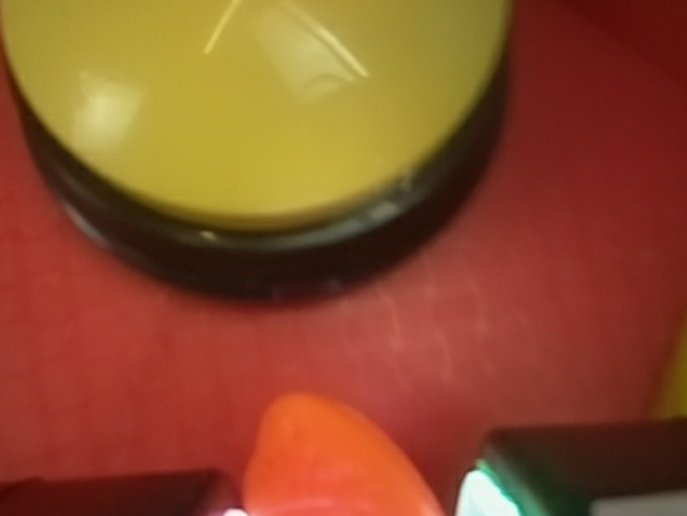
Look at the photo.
Operator: Camera distance of pixel (582,15)? Use mm. Leave out the unit.
Robot: 116
Operator: Estimate how far from the lens pixel (456,392) is. Use mm. Leave out the unit.
Robot: 101
Operator: Tell me how far into the scene pixel (200,76) sits, measured from the camera. Use mm. Leave out the unit.
Robot: 74
